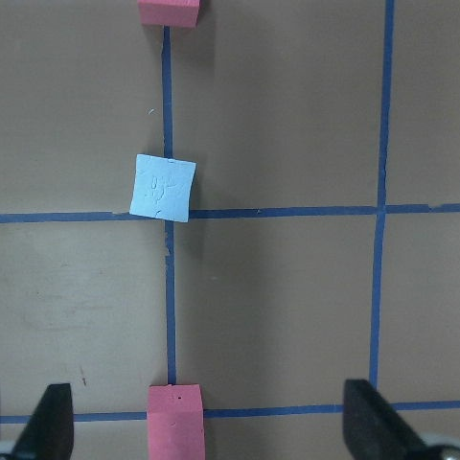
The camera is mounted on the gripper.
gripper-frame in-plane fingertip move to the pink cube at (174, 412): Left 0.4 inches, down 6.6 inches
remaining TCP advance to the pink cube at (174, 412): 11.5 inches
